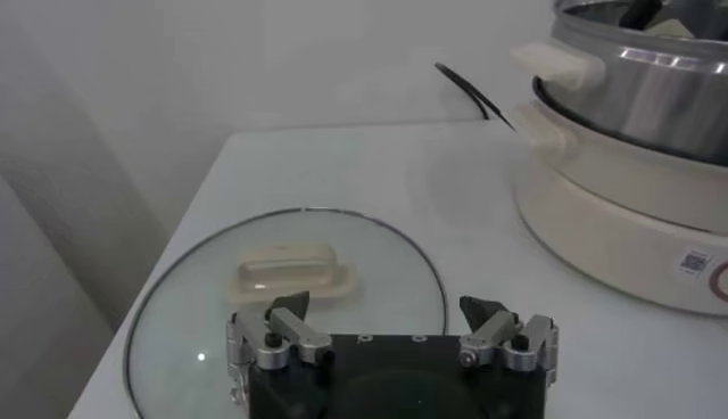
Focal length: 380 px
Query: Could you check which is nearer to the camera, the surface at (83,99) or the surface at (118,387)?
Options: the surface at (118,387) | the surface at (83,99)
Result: the surface at (118,387)
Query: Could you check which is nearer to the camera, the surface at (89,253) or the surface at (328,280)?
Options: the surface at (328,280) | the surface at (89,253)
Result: the surface at (328,280)
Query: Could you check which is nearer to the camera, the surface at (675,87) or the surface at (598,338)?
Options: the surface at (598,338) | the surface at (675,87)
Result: the surface at (675,87)
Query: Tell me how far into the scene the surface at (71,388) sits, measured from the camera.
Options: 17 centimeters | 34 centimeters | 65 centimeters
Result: 65 centimeters
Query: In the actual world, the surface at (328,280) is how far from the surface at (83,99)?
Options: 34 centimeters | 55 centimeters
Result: 55 centimeters
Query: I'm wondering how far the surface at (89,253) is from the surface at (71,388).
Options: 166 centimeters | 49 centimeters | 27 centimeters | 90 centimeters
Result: 27 centimeters
